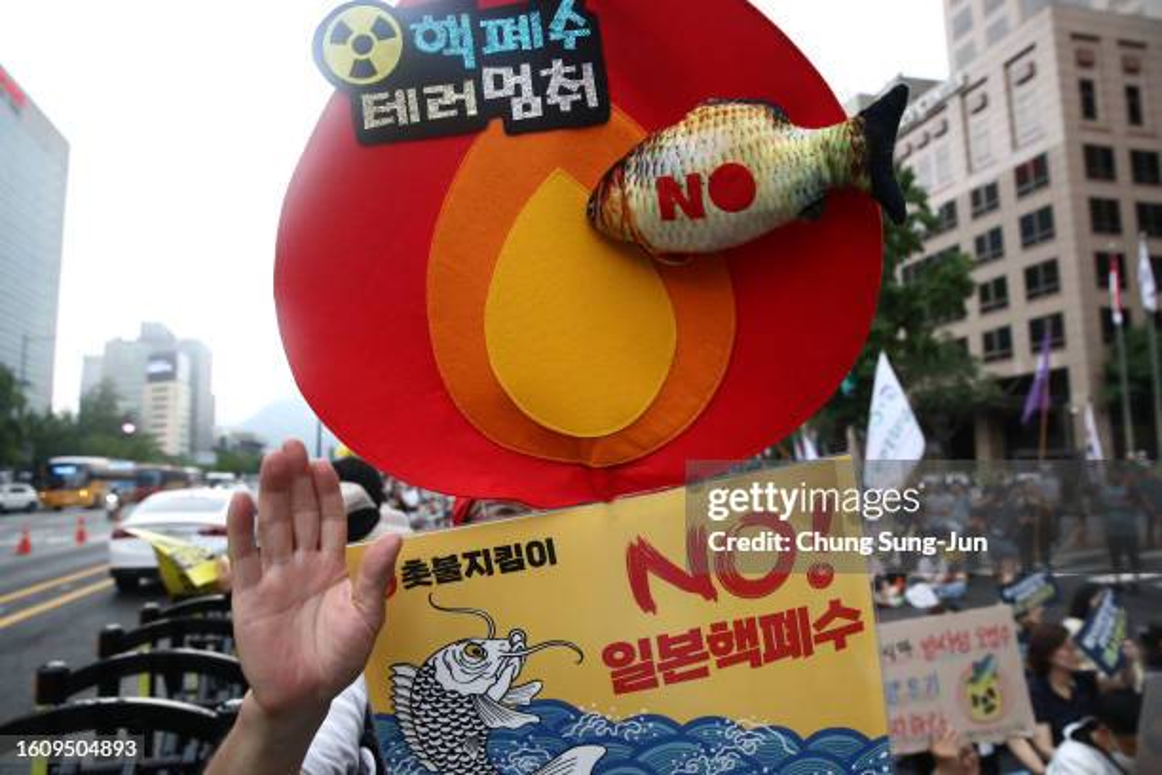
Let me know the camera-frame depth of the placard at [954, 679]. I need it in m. about 2.905 m
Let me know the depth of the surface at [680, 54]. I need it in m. about 1.425 m
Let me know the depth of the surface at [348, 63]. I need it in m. about 1.381 m
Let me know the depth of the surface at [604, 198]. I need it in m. about 1.400 m
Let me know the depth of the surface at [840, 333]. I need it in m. about 1.460 m
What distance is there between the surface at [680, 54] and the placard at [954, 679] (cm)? about 212.6 cm
